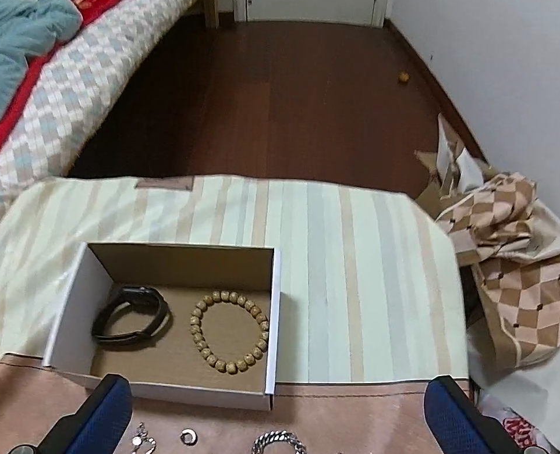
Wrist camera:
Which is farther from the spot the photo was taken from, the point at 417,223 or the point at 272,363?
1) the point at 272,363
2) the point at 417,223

2

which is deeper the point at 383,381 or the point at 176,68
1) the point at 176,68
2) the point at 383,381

1

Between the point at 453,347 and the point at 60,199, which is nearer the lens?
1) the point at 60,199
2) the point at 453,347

2

